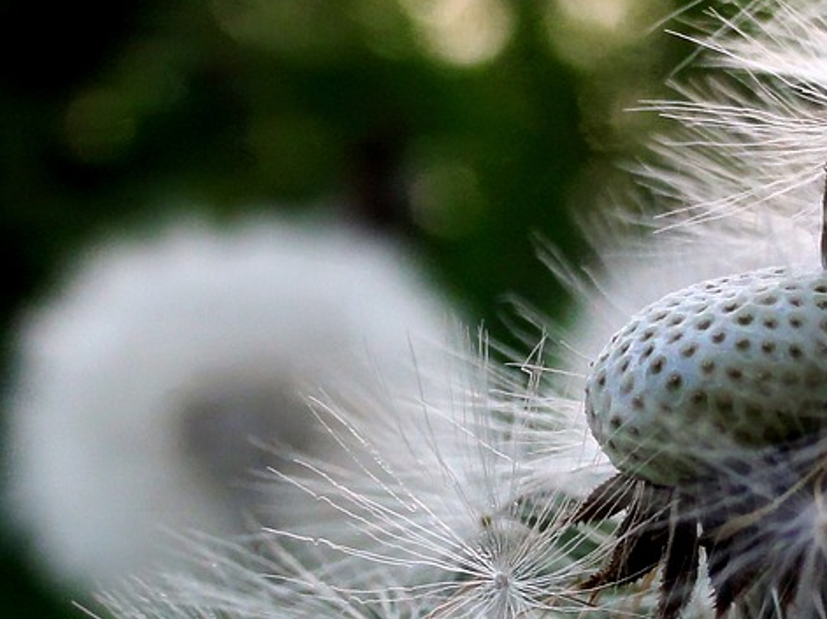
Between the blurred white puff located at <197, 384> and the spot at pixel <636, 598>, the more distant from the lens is the blurred white puff located at <197, 384>.
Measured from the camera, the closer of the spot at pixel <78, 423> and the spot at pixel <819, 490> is the spot at pixel <819, 490>.
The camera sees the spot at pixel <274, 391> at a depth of 26.9 cm.
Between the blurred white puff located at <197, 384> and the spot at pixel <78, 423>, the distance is 1.3 cm.
